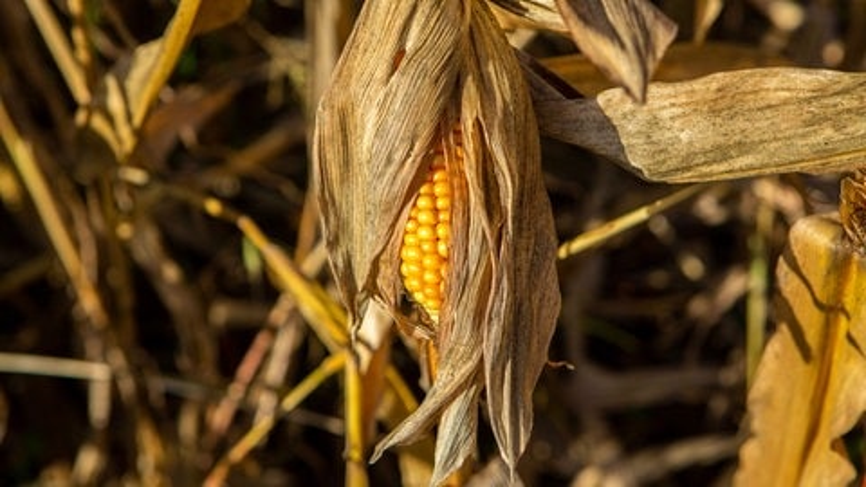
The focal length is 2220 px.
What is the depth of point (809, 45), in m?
1.838
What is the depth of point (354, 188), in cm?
131.6
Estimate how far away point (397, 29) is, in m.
1.272
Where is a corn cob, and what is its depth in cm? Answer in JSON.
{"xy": [428, 238], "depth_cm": 128.7}
